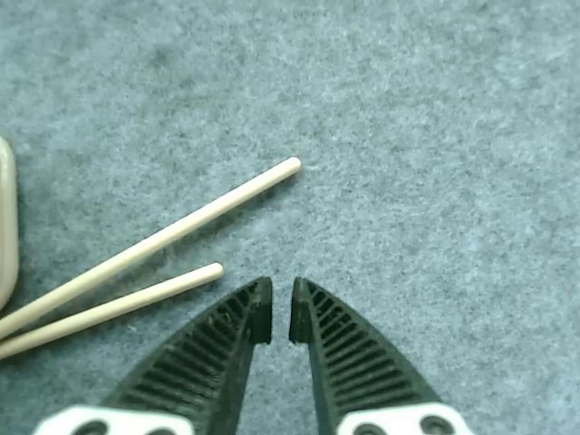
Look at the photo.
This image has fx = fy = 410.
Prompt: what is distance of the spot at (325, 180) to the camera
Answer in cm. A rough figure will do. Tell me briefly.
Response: The spot at (325, 180) sits 23 cm from the camera.

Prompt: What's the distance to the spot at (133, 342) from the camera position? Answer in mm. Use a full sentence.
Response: From the lens, the spot at (133, 342) is about 210 mm away.

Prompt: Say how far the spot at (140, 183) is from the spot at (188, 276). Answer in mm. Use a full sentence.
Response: The direct distance between the spot at (140, 183) and the spot at (188, 276) works out to 59 mm.

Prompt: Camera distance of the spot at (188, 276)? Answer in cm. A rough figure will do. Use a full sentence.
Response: The camera is separated from the spot at (188, 276) by 20 cm.

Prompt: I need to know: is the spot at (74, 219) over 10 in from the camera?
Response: no

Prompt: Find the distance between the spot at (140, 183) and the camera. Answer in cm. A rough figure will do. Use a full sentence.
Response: Relative to the camera, the spot at (140, 183) sits at a depth of 22 cm.

